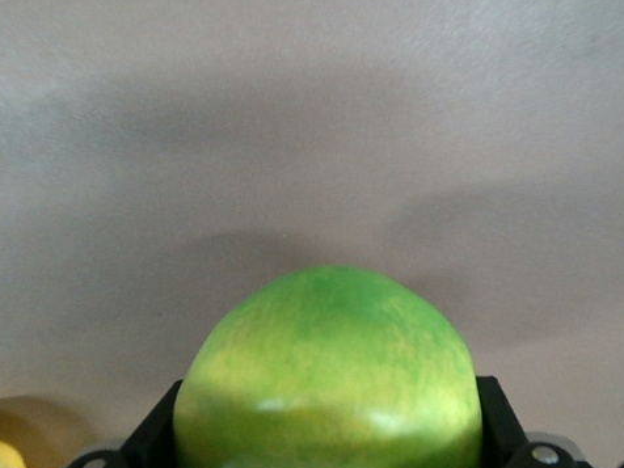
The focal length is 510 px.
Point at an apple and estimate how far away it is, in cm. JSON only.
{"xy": [328, 404], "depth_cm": 10.8}
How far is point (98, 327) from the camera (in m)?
0.23
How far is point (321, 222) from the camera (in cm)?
22.4
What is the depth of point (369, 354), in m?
0.11
